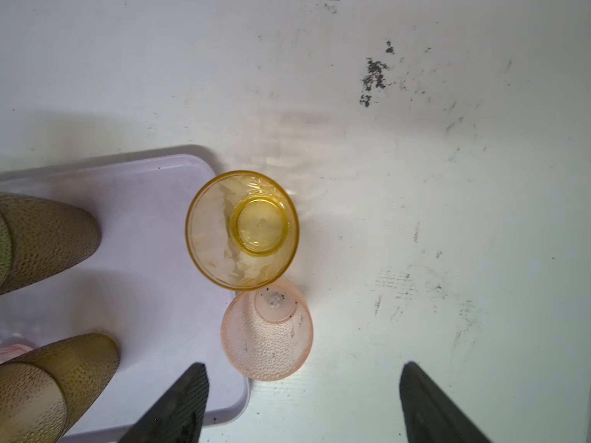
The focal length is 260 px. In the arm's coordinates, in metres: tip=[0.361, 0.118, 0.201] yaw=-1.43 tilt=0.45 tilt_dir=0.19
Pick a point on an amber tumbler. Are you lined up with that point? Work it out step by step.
Amber tumbler: pixel (34, 393)
Where the gripper would land: (306, 272)
Gap right in the picture: about -0.211 m
Gap up in the picture: about -0.074 m
Picture right, in the arm's axes = (cos(yaw), sin(yaw)) = (cos(-1.43), sin(-1.43)) = (0.140, -0.990)
Picture up, in the arm's axes = (-sin(yaw), cos(yaw)) = (0.990, 0.140)
Move = gap right * picture right + gap up * picture up = -0.211 * (0.140, -0.990) + (-0.074) * (0.990, 0.140) = (-0.103, 0.199) m
New position = tip + move = (0.361, 0.118) + (-0.103, 0.199) = (0.258, 0.317) m
Distance to move = sqrt((-0.103)^2 + 0.199^2) = 0.224 m
Lined up (within 0.02 m)? 0.224 >= 0.02, so no
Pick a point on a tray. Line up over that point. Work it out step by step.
Tray: pixel (137, 292)
Where the gripper would land: (306, 272)
Gap right in the picture: about -0.179 m
Gap up in the picture: about -0.019 m
Picture right, in the arm's axes = (cos(yaw), sin(yaw)) = (cos(-1.43), sin(-1.43)) = (0.140, -0.990)
Picture up, in the arm's axes = (-sin(yaw), cos(yaw)) = (0.990, 0.140)
Move = gap right * picture right + gap up * picture up = -0.179 * (0.140, -0.990) + (-0.019) * (0.990, 0.140) = (-0.044, 0.175) m
New position = tip + move = (0.361, 0.118) + (-0.044, 0.175) = (0.317, 0.293) m
Distance to move = sqrt((-0.044)^2 + 0.175^2) = 0.180 m
Lined up before the move (within 0.02 m)? 0.180 >= 0.02, so no
